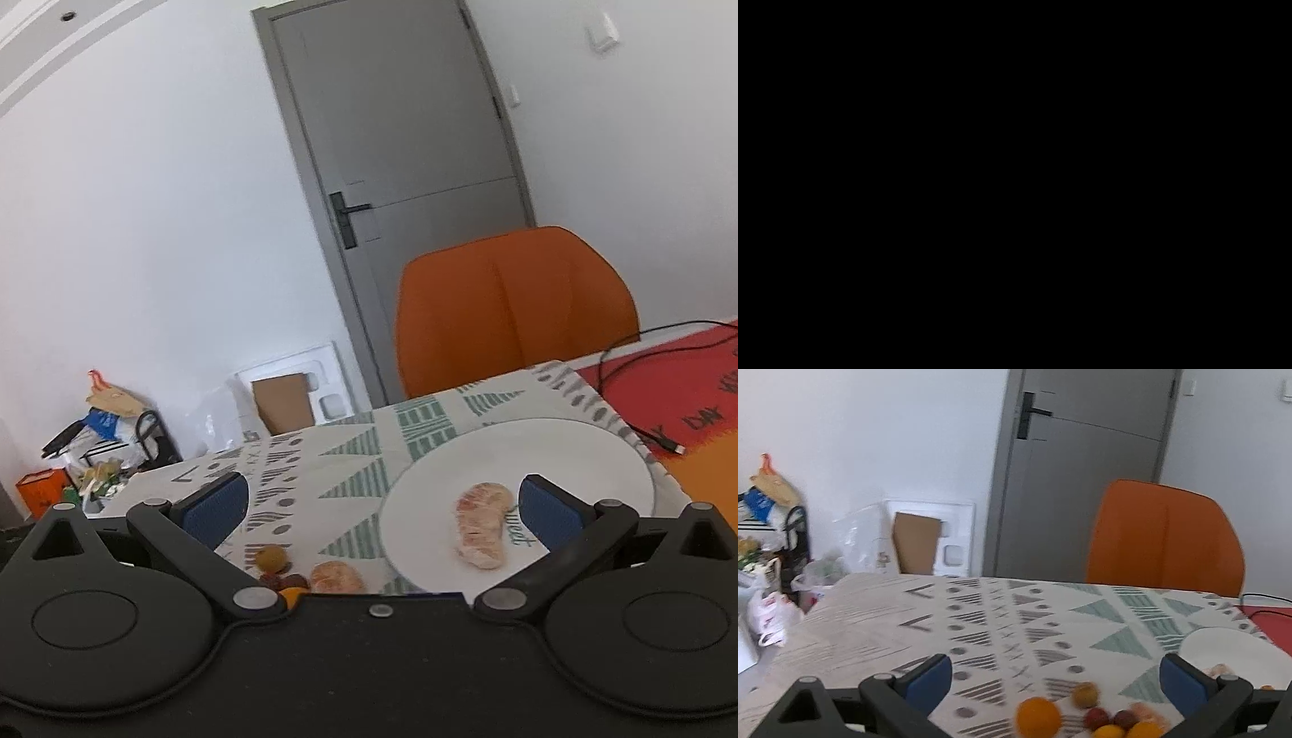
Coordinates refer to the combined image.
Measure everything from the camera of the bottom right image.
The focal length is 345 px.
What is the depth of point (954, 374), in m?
1.354
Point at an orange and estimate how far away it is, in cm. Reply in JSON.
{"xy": [1039, 719], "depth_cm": 26.9}
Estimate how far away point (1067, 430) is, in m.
1.588
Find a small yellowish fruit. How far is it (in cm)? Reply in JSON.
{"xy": [1085, 694], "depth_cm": 32.0}
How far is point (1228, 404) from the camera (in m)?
1.220
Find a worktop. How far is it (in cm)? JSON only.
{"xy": [987, 629], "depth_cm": 41.9}
